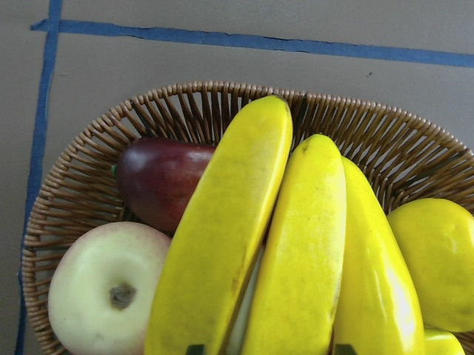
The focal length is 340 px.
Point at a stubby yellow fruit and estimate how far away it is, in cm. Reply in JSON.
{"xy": [434, 259], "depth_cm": 18.4}
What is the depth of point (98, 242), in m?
0.187
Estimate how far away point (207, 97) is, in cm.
21.7
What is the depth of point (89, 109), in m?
0.258
